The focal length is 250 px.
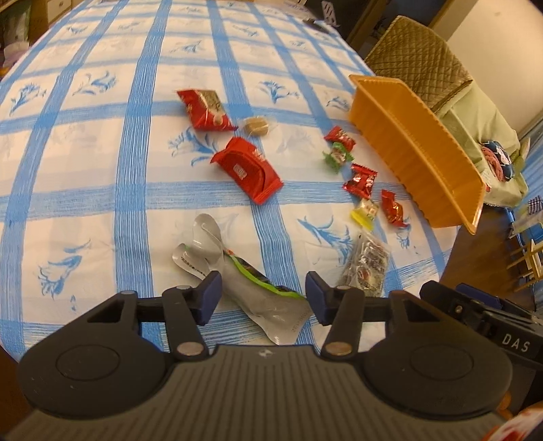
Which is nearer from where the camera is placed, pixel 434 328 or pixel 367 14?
pixel 434 328

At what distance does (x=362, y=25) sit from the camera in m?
2.118

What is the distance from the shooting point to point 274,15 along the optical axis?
0.531 m

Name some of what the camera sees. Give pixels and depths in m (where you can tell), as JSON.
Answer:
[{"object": "silver-and-green pouch", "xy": [251, 288], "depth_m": 0.165}, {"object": "clear seed bar", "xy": [365, 267]}]

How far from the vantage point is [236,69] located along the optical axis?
322 millimetres

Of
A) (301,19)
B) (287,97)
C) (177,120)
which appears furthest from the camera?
(301,19)

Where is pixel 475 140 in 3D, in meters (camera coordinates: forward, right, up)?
(1.879, 2.207, 0.774)

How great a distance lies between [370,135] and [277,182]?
0.621 ft

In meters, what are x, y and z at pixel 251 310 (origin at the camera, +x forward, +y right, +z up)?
(0.166, -0.009, -0.067)

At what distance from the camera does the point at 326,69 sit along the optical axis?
427 mm

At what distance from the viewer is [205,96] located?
227mm

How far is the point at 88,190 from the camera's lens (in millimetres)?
175

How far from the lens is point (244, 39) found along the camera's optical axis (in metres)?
0.388

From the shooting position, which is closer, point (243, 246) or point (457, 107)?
point (243, 246)

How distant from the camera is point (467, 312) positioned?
11.3cm

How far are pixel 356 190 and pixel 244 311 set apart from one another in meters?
0.177

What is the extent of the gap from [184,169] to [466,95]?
7.312ft

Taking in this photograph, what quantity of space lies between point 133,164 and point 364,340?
260 millimetres
